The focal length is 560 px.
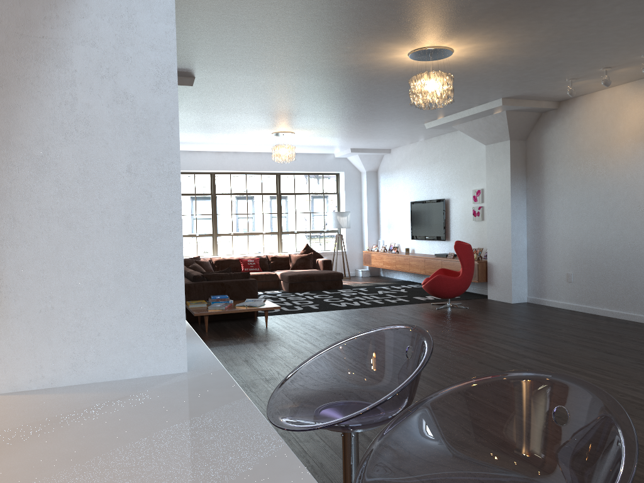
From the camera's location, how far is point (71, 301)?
67.7 inches

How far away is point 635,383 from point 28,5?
4.72 meters

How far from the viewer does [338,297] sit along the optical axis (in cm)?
983

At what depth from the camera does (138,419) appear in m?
1.41

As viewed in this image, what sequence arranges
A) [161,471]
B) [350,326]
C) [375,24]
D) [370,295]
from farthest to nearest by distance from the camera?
[370,295] → [350,326] → [375,24] → [161,471]

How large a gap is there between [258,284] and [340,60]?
6.31 m

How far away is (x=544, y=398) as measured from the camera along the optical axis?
1172mm

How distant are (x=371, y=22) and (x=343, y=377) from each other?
3.61 m

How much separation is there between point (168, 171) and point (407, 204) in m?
10.7

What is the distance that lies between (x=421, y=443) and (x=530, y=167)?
8160mm

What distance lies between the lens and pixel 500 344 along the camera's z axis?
19.5 ft

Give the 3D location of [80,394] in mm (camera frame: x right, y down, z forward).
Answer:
(-708, 446, 1632)

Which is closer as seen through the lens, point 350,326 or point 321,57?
point 321,57

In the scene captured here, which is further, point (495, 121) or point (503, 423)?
point (495, 121)

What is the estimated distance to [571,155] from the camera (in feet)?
25.8

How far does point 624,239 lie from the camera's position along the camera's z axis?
23.3 ft

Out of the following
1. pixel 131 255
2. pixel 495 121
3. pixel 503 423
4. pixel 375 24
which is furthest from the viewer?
pixel 495 121

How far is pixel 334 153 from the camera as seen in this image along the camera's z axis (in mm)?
13425

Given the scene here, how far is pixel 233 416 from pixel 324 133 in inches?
366

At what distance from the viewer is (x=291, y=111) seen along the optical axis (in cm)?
825

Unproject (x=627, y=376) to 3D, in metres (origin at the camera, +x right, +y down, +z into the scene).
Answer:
(2.54, 1.12, 4.64)

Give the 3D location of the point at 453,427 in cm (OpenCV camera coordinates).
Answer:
(30, 42, 126)

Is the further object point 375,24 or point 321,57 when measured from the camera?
point 321,57
